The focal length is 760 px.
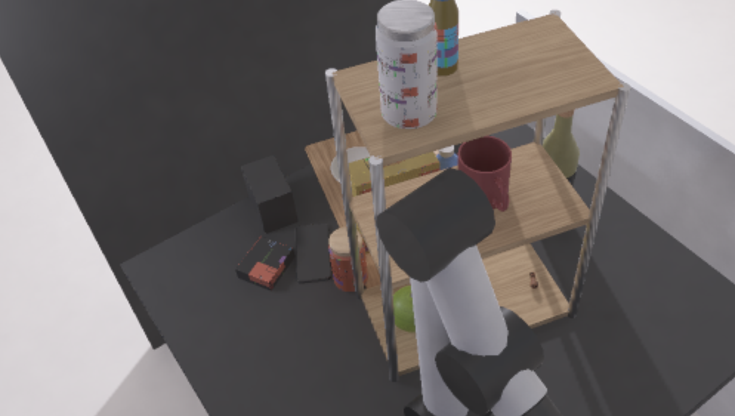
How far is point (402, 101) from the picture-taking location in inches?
35.94

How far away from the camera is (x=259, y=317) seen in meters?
1.43

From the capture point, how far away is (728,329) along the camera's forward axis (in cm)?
134.4

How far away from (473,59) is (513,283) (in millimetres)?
533

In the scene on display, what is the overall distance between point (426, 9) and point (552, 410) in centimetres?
49.9

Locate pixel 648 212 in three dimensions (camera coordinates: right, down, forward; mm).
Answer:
(657, 10, 1754)

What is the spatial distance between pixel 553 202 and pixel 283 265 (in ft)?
1.81

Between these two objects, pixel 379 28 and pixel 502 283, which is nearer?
pixel 379 28

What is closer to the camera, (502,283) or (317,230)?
(502,283)

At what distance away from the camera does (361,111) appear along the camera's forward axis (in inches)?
38.68

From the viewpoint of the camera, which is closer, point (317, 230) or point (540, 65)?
point (540, 65)

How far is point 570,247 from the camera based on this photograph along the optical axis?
148.5cm

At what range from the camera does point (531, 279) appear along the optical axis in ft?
4.63

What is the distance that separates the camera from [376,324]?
1.38 meters

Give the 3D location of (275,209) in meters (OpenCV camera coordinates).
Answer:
(-0.184, 0.002, 1.523)

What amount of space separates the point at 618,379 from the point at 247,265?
2.325 ft

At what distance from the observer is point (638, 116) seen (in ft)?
5.33
